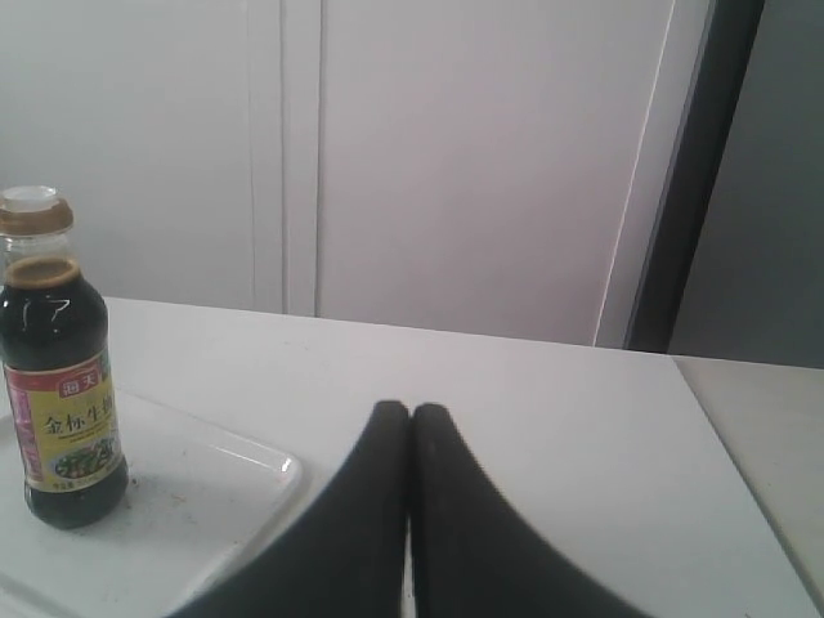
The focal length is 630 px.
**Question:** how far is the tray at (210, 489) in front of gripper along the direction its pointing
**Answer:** around 30.4 cm

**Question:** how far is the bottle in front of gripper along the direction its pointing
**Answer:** around 26.0 cm

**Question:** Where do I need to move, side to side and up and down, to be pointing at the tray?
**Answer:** 14.9 cm to the left and 24.8 cm down

